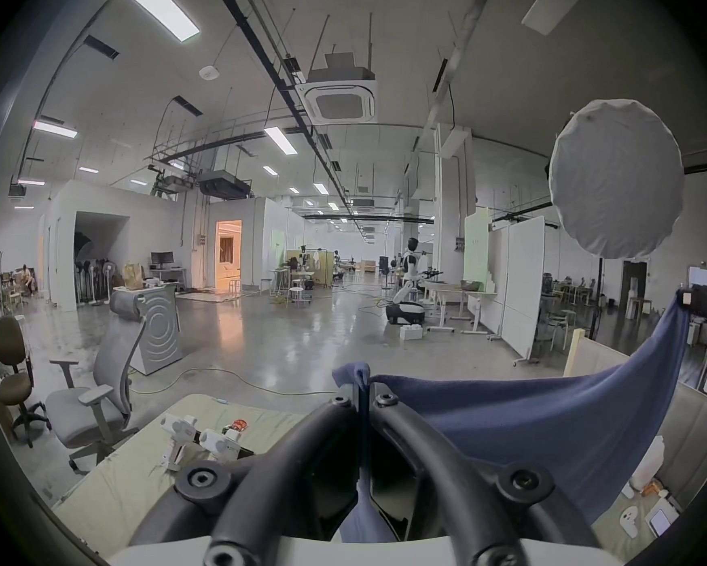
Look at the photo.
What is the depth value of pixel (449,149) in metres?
It's about 3.79 metres away.
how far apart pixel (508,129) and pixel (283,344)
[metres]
They're about 7.30 metres apart.
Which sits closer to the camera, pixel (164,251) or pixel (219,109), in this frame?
That would be pixel (219,109).
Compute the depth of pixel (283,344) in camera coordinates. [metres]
2.98 metres or so.
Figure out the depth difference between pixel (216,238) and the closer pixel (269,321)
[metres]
Estimated 2.46 metres.
